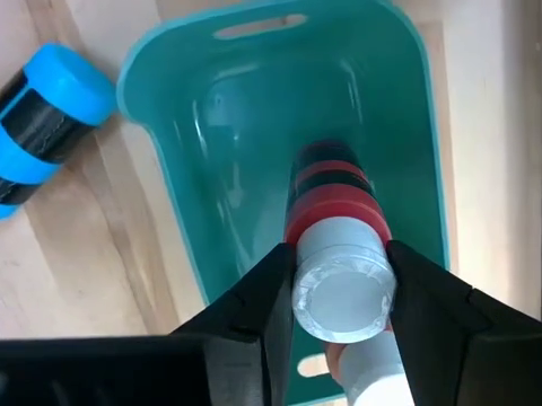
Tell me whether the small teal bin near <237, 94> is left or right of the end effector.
left

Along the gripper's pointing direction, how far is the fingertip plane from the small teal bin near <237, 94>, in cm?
8.6

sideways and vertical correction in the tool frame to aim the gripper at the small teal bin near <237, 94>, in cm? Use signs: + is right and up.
(-4.6, 4.2)

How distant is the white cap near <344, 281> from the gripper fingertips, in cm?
2.0

